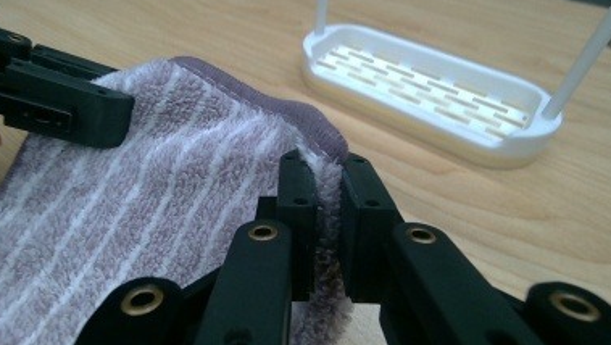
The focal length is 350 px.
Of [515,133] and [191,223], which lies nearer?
[191,223]

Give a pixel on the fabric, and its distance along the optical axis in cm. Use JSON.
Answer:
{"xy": [328, 192], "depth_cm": 9.7}

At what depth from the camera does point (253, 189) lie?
108 millimetres

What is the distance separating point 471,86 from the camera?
23.9 cm

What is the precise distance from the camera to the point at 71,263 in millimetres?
104

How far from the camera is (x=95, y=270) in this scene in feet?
0.335

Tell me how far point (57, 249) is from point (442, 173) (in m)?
0.184

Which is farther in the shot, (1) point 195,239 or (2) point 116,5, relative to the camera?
(2) point 116,5

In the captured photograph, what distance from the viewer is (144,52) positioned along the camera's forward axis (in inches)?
11.10

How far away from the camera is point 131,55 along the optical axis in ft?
0.910

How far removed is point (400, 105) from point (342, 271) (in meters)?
0.153

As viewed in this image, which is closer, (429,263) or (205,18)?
(429,263)

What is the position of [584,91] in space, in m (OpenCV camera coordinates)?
(0.208, -0.061, 0.266)

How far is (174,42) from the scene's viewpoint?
0.962 feet

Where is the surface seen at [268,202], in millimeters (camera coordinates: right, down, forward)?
(-10, 8, 89)

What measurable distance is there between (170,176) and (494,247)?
15.0 centimetres

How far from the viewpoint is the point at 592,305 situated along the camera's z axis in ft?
0.182

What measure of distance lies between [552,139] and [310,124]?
18.7cm
